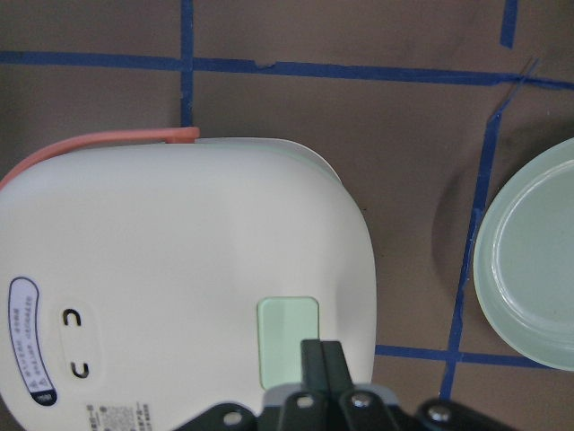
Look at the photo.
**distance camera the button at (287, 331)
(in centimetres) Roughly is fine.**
It's roughly 17 cm from the lens.

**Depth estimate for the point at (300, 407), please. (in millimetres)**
111 mm from the camera.

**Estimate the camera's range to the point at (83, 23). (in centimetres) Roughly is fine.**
Maybe 33 cm.

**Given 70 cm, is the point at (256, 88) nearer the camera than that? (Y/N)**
Y

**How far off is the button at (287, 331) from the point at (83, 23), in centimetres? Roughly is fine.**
Best guess: 30 cm.

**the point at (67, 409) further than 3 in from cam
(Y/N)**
Y

